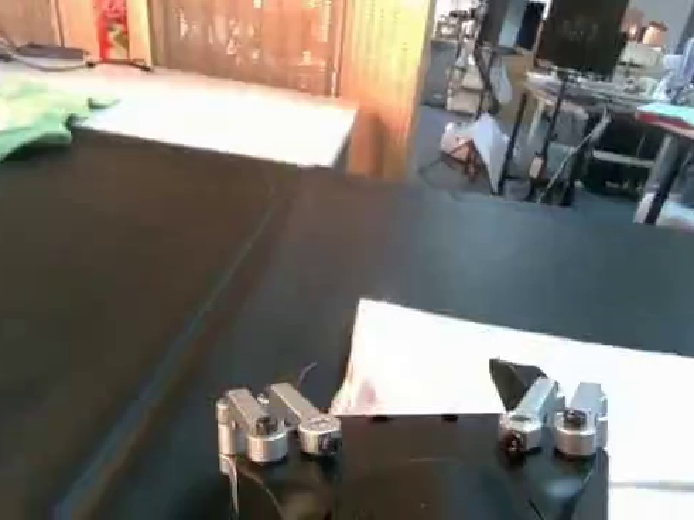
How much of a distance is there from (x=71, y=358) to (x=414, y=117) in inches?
34.80

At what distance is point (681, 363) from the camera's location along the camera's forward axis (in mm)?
319

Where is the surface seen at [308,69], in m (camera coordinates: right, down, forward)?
(-0.104, -0.533, 1.319)

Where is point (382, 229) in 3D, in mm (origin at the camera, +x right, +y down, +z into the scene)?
(38, -32, 488)

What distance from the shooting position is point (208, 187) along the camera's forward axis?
1.745ft

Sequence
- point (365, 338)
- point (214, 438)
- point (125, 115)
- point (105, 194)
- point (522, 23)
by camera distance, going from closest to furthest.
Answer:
point (214, 438)
point (365, 338)
point (105, 194)
point (125, 115)
point (522, 23)

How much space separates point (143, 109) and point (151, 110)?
1.3 cm

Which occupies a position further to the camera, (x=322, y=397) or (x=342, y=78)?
(x=342, y=78)

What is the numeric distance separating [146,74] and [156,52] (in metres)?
0.27

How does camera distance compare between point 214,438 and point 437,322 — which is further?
point 437,322

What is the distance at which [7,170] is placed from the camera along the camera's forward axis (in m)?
0.51

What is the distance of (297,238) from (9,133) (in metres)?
0.37

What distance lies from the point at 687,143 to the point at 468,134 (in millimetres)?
1441

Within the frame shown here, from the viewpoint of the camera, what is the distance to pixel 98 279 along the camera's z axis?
35.4 cm

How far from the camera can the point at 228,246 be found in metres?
0.42

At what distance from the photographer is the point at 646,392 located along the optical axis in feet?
0.94

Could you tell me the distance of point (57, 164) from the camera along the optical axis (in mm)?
543

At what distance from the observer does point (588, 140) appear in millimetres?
2112

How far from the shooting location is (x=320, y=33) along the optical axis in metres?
1.27

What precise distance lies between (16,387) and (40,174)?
12.99 inches

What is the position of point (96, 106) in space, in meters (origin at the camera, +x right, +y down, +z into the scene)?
(-0.388, -0.239, 0.757)

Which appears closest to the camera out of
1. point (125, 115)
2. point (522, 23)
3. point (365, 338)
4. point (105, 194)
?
point (365, 338)

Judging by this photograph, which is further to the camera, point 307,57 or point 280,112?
point 307,57
